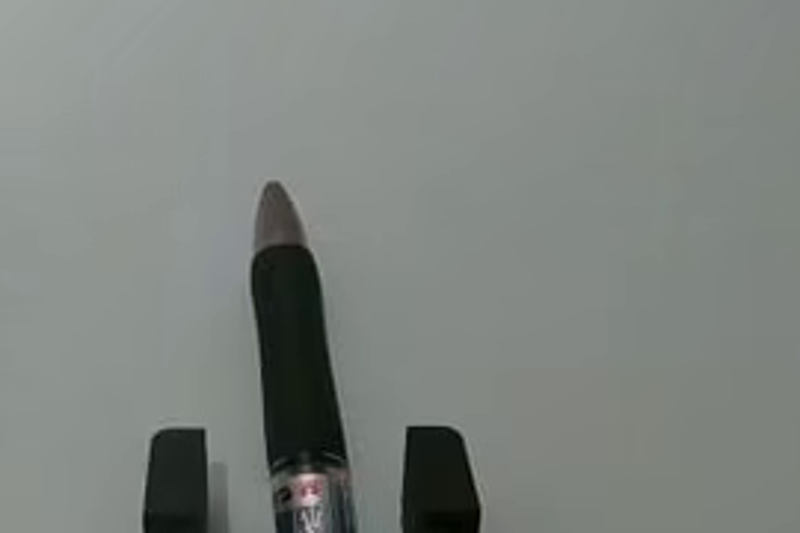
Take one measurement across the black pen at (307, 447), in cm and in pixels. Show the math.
True size: about 1.2 cm
Edges: (269, 453), (345, 443)
Size in pixels = sqrt((345 - 269)^2 + (453 - 443)^2) = 77 px
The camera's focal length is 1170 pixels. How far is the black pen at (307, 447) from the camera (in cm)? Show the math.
Depth = focal length * true size / size in pixels = 1170 * 1.2 / 77 = 18.2 cm
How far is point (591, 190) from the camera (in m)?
0.220
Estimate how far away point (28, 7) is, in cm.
24.7
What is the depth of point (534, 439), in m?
0.189
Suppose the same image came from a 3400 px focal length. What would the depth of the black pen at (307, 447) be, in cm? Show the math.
Depth = focal length * true size / size in pixels = 3400 * 1.2 / 77 = 53.0 cm
